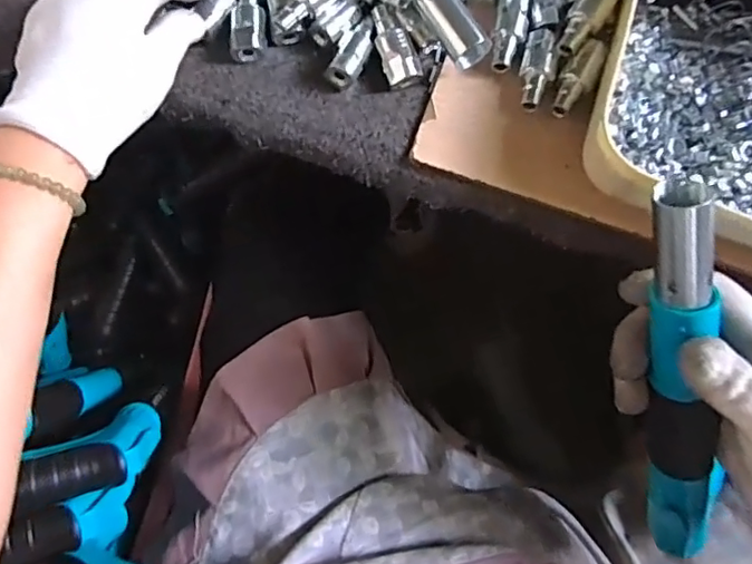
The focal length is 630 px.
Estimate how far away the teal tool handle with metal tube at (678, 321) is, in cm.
32.1
